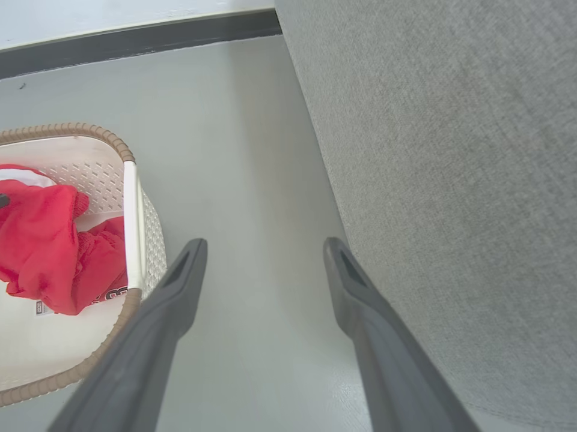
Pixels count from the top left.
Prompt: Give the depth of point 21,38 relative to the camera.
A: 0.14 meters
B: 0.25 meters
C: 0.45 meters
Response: C

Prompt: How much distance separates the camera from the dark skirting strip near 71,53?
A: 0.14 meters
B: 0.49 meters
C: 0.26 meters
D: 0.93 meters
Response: B

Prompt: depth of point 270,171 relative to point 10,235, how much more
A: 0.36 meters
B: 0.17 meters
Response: B

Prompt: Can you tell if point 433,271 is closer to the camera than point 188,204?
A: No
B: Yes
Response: B

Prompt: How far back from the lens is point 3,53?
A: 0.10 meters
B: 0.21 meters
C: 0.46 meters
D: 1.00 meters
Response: C

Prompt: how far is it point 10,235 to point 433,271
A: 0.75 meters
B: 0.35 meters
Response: B

